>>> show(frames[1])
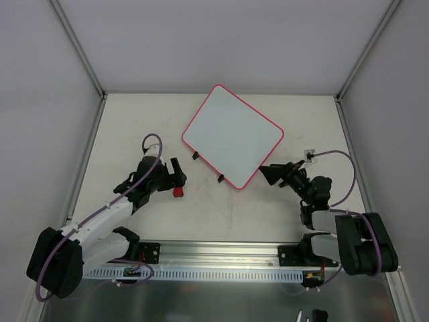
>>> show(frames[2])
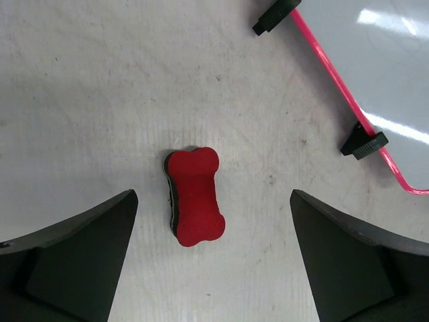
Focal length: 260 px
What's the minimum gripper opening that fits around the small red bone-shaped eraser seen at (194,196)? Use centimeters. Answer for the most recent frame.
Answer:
3.5
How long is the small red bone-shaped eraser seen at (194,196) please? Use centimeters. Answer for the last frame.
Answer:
6.8
